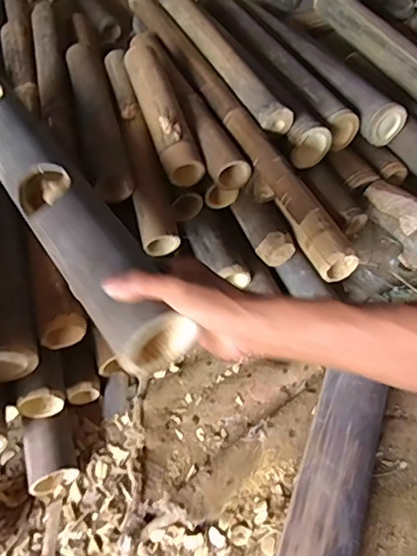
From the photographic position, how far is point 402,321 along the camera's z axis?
1.337 ft

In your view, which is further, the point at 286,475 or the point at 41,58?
the point at 41,58

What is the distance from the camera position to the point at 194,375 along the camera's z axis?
28.36 inches

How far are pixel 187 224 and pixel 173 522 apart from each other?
380mm

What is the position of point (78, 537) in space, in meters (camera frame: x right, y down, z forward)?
(-0.143, 0.292, 0.646)

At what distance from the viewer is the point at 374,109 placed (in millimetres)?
814

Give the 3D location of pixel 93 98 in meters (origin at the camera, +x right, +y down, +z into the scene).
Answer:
(-0.164, -0.265, 0.767)

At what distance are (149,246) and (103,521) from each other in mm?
328

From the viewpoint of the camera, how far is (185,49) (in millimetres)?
868

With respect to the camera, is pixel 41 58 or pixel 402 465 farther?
pixel 41 58

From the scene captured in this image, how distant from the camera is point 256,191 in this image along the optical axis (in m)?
0.750

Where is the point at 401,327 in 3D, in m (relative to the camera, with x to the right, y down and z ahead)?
(0.156, 0.039, 0.408)

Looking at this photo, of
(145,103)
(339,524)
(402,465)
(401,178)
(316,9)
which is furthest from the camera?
(316,9)

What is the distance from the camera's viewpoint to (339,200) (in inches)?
30.78

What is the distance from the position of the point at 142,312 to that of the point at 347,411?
0.285m

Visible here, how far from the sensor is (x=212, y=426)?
2.271ft

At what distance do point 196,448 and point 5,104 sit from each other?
0.492m

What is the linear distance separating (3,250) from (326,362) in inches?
17.65

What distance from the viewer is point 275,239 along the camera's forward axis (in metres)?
0.726

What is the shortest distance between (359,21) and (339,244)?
55.4 centimetres

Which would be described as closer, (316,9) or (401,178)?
(401,178)

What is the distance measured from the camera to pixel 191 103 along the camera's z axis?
2.526 ft

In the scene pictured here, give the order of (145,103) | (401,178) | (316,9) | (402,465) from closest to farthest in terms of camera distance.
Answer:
(402,465) → (145,103) → (401,178) → (316,9)
